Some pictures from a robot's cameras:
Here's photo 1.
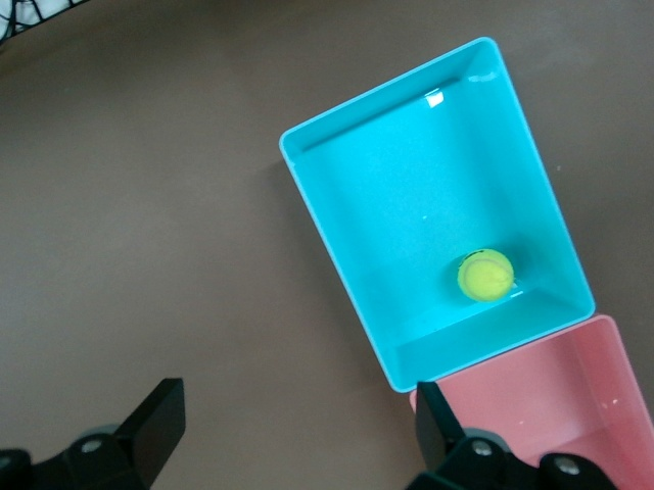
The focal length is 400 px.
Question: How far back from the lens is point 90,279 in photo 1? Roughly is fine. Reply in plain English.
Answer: Point 90,279 in photo 1 appears at a camera distance of 22in.

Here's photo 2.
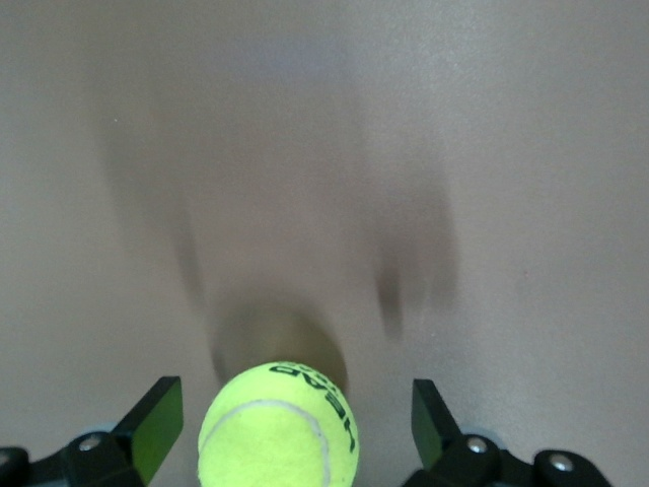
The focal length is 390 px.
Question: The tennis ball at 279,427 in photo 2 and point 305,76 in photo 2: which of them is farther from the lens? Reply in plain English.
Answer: Between the tennis ball at 279,427 in photo 2 and point 305,76 in photo 2, the more distant from the lens is point 305,76 in photo 2.

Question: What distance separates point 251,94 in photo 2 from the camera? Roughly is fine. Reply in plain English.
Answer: From the lens, point 251,94 in photo 2 is about 7in away.

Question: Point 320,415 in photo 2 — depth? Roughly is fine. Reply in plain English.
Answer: The range from the camera to point 320,415 in photo 2 is 6in.

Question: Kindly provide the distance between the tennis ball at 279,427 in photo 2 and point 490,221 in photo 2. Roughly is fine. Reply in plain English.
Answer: The straight-line distance between the tennis ball at 279,427 in photo 2 and point 490,221 in photo 2 is 5in.

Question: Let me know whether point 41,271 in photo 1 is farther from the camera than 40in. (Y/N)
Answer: N.

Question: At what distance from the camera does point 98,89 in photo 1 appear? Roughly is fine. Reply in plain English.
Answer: From the lens, point 98,89 in photo 1 is about 20in away.

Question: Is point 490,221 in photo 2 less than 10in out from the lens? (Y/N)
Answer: Y.

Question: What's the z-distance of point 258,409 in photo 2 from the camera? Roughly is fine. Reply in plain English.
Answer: Point 258,409 in photo 2 is at a depth of 5in.

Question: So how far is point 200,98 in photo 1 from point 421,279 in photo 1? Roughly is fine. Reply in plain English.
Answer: From point 200,98 in photo 1 to point 421,279 in photo 1 it is 15in.

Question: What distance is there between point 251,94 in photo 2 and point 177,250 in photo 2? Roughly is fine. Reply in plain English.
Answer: Straight-line distance, point 251,94 in photo 2 to point 177,250 in photo 2: 3in.

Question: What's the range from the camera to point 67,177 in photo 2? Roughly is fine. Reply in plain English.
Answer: The range from the camera to point 67,177 in photo 2 is 8in.

